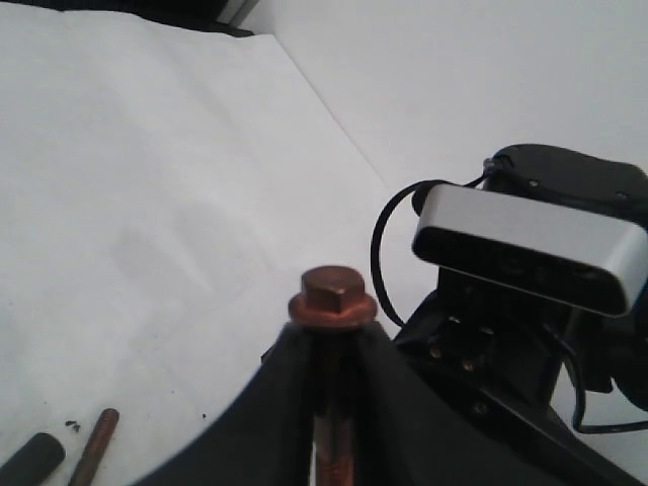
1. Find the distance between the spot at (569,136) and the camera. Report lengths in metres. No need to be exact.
~0.64 m.
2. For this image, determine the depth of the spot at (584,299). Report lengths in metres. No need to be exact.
~0.16 m.
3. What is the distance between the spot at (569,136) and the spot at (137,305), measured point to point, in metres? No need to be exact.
~0.56 m.
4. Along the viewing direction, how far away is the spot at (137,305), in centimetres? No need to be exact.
~33 cm.
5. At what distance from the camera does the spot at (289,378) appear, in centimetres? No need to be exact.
~9 cm.
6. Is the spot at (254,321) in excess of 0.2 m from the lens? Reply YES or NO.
YES.
